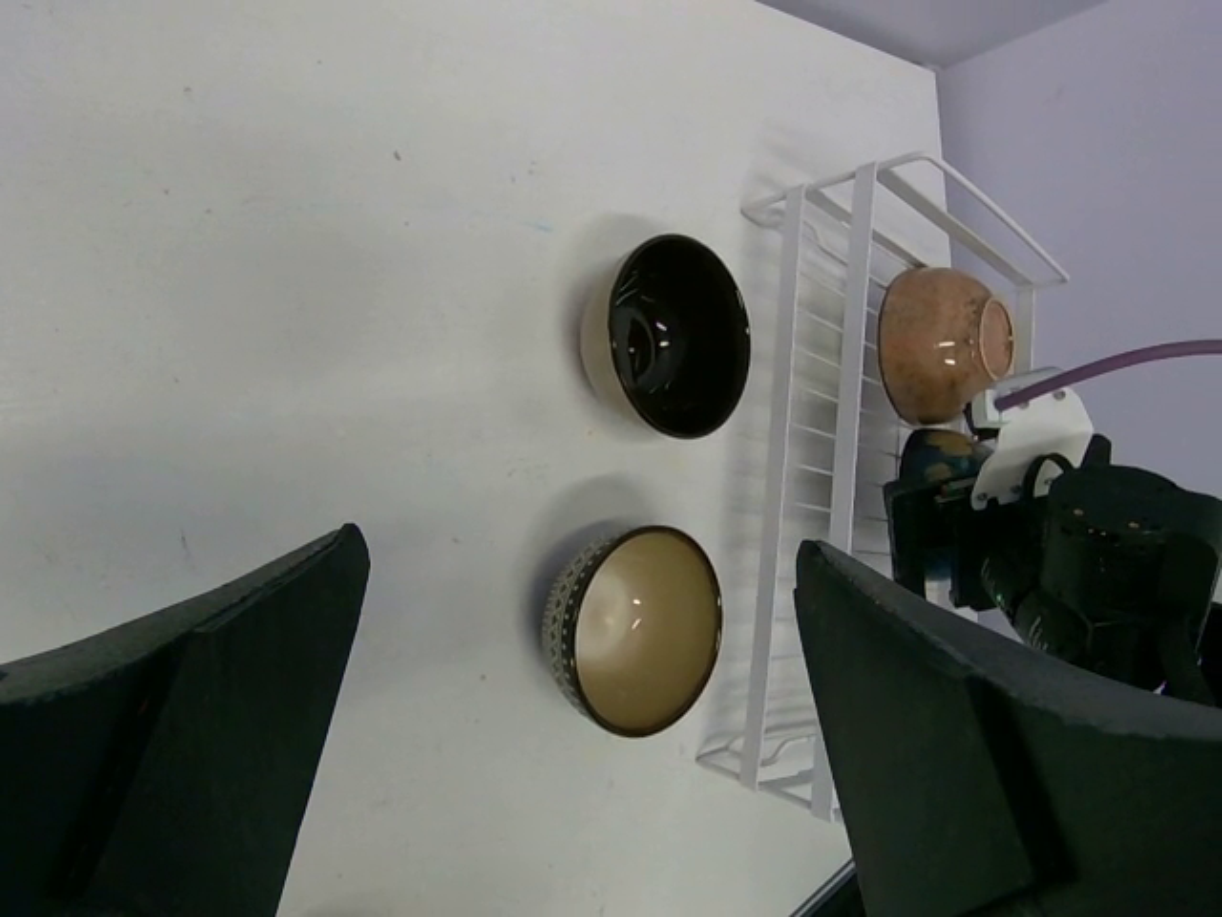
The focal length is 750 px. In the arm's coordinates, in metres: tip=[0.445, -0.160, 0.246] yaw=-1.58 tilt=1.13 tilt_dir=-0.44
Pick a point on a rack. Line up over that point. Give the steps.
Rack: pixel (850, 405)
Where the gripper would land: (246, 532)
Gap right in the image ≈ 0.308 m
Gap up in the image ≈ 0.078 m
Image right, in the arm's axes = (cos(yaw), sin(yaw)) = (cos(-1.58), sin(-1.58)) = (-0.009, -1.000)
Image up, in the arm's axes = (-sin(yaw), cos(yaw)) = (1.000, -0.009)
Move = gap right · image right + gap up · image up = 0.308 · (-0.009, -1.000) + 0.078 · (1.000, -0.009) = (0.075, -0.309) m
Goal = tip + move = (0.445, -0.160) + (0.075, -0.309) = (0.520, -0.469) m
Length of the move = √(0.075² + (-0.309)²) = 0.318 m
Already lined up (within 0.02 m)? 0.318 ≥ 0.02, so no
